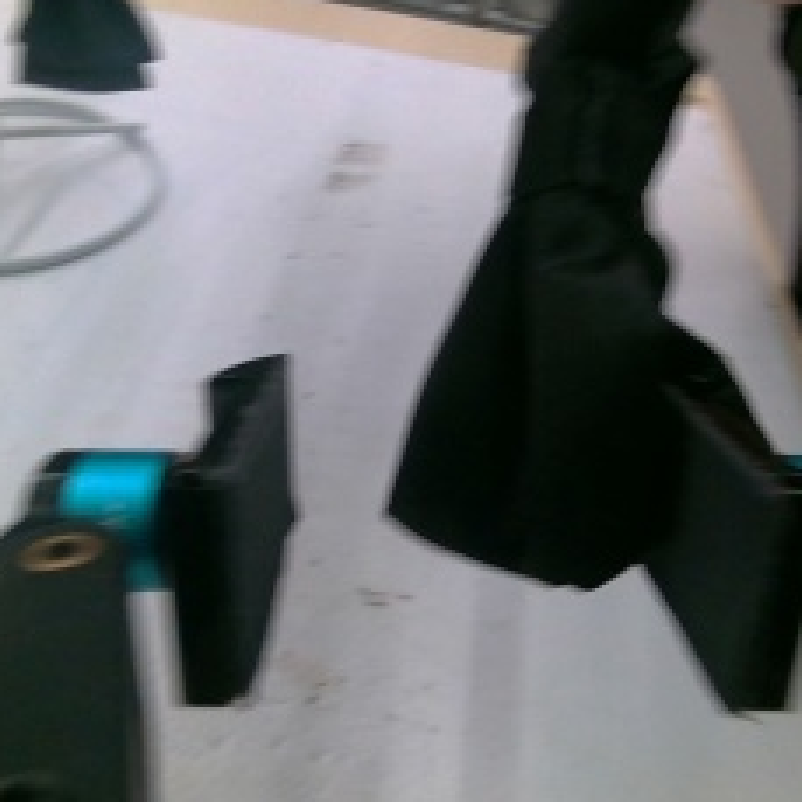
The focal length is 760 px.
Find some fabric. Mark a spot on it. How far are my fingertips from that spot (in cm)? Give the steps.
Where the fingertips would meet: pixel (450, 431), depth: about 11.4 cm
Fabric: pixel (89, 50), depth: about 28.0 cm
Ahead = object depth - fingertip depth = 28.0 - 11.4 = 16.6 cm
Right of the fingertips: about -11.9 cm
Down from the fingertips: about -13.0 cm
Total distance = sqrt(ahead^2 + right^2 + down^2) = sqrt(16.6^2 + (-11.9)^2 + (-13.0)^2) = 24.2 cm
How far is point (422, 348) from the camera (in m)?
0.310
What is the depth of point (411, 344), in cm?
31.0
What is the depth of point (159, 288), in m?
0.315
